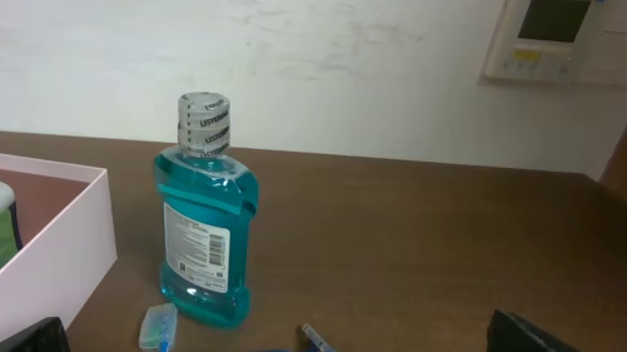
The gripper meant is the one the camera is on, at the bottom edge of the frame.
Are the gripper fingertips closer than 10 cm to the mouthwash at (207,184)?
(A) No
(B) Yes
A
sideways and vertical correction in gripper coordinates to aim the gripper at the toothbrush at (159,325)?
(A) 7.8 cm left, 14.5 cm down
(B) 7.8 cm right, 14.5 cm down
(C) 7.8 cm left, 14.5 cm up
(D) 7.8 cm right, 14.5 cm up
A
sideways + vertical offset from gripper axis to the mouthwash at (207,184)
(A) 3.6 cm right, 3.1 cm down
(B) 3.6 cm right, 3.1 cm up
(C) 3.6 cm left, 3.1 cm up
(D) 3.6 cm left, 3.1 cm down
D
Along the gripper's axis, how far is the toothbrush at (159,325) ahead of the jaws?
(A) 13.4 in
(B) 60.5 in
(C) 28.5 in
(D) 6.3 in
D
